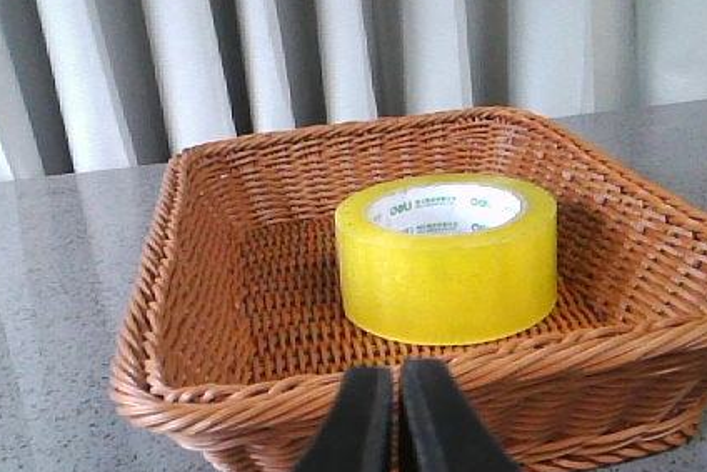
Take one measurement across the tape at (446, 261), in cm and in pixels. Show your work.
Actual size: about 10.3 cm
Edge pixels: (337, 260), (556, 260)
Apparent size = 556 - 337 = 219 px
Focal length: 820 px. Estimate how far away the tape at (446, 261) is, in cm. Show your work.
Distance from the camera = focal length * actual size / apparent size = 820 * 10.3 / 219 = 38.6 cm
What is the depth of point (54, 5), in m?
0.689
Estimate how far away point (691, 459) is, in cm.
30.2
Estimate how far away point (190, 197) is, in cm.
45.8
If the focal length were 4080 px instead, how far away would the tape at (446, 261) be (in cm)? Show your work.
Distance from the camera = focal length * actual size / apparent size = 4080 * 10.3 / 219 = 191.9 cm
